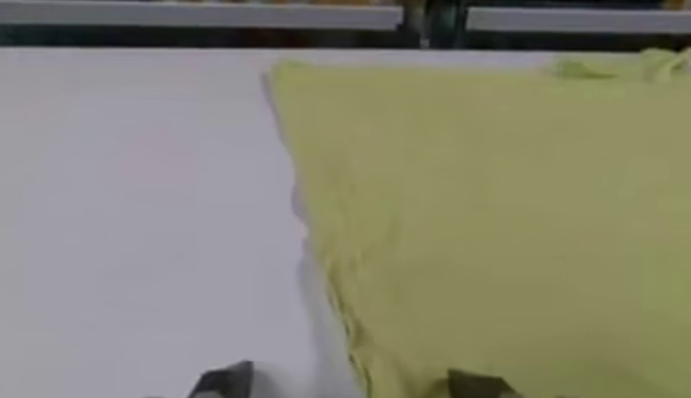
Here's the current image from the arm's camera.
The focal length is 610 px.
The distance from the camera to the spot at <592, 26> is 1181 millimetres.
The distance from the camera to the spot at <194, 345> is 250 millimetres.
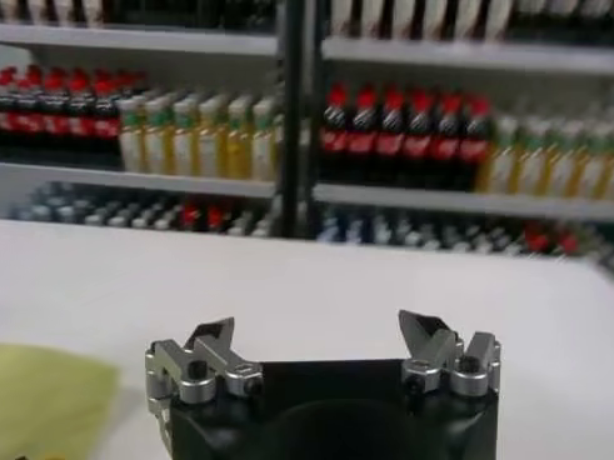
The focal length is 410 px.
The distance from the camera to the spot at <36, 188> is 1361 millimetres.
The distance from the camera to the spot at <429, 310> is 459 millimetres.
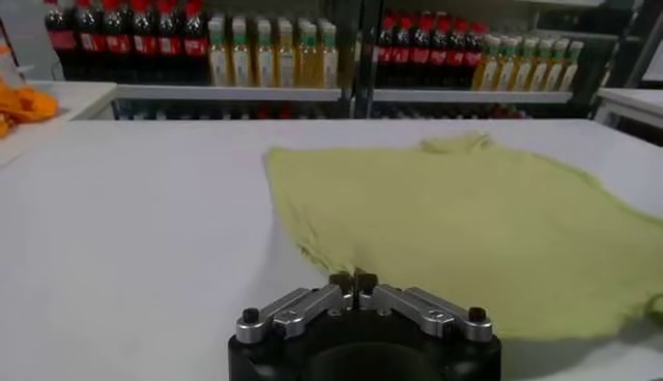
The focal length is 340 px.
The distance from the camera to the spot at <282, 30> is 1080 millimetres.
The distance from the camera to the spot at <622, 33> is 1204 millimetres.
